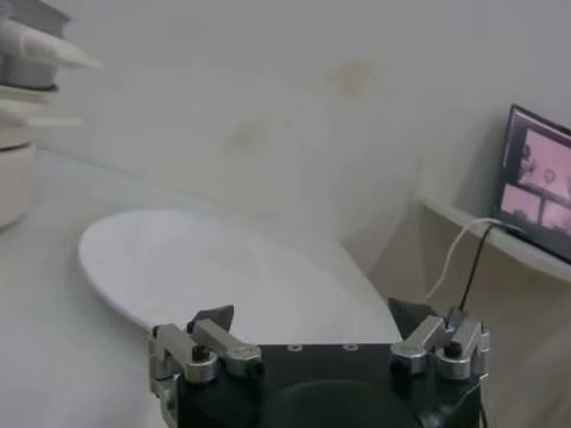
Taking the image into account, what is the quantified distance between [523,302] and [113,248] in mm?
948

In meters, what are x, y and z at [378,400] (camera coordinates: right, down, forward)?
(0.032, 0.063, 0.128)

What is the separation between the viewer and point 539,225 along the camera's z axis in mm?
788

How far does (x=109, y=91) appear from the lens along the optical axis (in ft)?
2.301

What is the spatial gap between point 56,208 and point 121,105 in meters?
0.285

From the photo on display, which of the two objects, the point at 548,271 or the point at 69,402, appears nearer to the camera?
the point at 69,402

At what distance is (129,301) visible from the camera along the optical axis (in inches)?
13.03

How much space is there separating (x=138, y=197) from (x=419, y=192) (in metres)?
0.577

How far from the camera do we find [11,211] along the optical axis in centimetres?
38.9

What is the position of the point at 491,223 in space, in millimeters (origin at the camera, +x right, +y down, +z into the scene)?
(359, 17, 655)

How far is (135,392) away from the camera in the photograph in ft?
0.877

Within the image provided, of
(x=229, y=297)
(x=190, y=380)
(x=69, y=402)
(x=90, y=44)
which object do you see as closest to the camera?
(x=190, y=380)

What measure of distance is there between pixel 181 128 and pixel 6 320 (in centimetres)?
50.7

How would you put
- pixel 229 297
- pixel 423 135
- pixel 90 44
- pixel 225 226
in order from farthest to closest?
1. pixel 423 135
2. pixel 90 44
3. pixel 225 226
4. pixel 229 297

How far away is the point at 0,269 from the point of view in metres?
0.342

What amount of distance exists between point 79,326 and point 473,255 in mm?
803

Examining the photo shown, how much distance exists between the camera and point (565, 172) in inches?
32.34

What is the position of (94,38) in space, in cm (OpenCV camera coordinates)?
(-33.8, -31.0, 68.9)

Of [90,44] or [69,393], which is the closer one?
[69,393]

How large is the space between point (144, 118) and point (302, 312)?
49.0 cm

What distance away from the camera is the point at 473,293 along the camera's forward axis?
0.895m

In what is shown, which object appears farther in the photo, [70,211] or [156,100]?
[156,100]

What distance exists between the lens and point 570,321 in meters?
0.964
